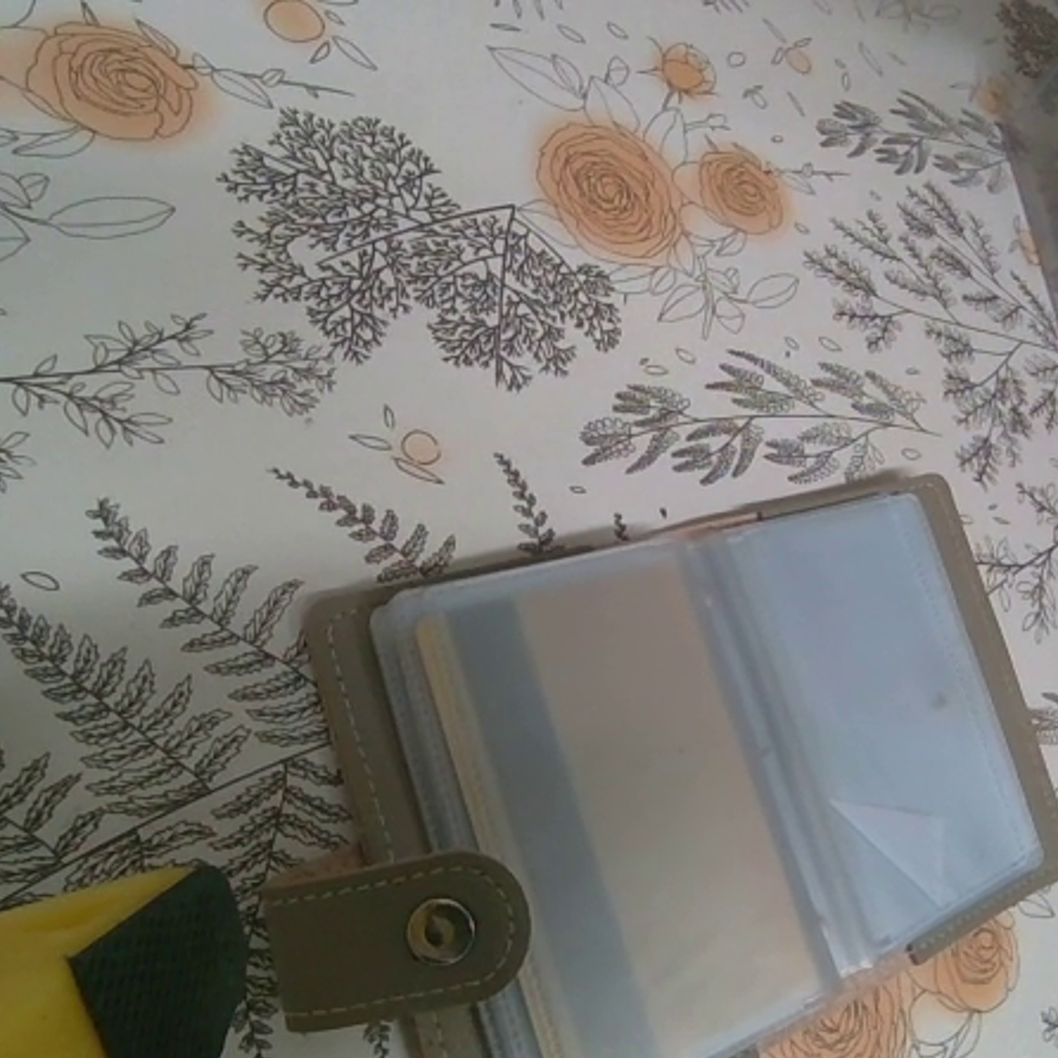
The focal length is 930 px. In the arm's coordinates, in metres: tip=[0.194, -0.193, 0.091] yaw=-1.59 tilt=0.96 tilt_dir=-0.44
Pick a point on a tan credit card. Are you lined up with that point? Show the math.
Tan credit card: pixel (648, 819)
Going straight down, the gripper lands at: (522, 923)
Gap right in the picture ≈ 0.031 m
Gap up in the picture ≈ 0.019 m
Picture right, in the arm's axes = (cos(yaw), sin(yaw)) = (cos(-1.59), sin(-1.59)) = (-0.019, -1.000)
Picture up, in the arm's axes = (-sin(yaw), cos(yaw)) = (1.000, -0.019)
Move = gap right · picture right + gap up · picture up = 0.031 · (-0.019, -1.000) + 0.019 · (1.000, -0.019) = (0.018, -0.031) m
New position = tip + move = (0.194, -0.193) + (0.018, -0.031) = (0.212, -0.224) m
Distance to move = √(0.018² + (-0.031)²) = 0.036 m
Lined up (within 0.02 m)? 0.036 ≥ 0.02, so no
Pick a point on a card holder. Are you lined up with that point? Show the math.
Card holder: pixel (684, 784)
Going straight down, the gripper lands at: (522, 923)
Gap right in the picture ≈ 0.038 m
Gap up in the picture ≈ 0.026 m
Picture right, in the arm's axes = (cos(yaw), sin(yaw)) = (cos(-1.59), sin(-1.59)) = (-0.019, -1.000)
Picture up, in the arm's axes = (-sin(yaw), cos(yaw)) = (1.000, -0.019)
Move = gap right · picture right + gap up · picture up = 0.038 · (-0.019, -1.000) + 0.026 · (1.000, -0.019) = (0.025, -0.038) m
New position = tip + move = (0.194, -0.193) + (0.025, -0.038) = (0.219, -0.231) m
Distance to move = √(0.025² + (-0.038)²) = 0.045 m
Lined up (within 0.02 m)? 0.045 ≥ 0.02, so no
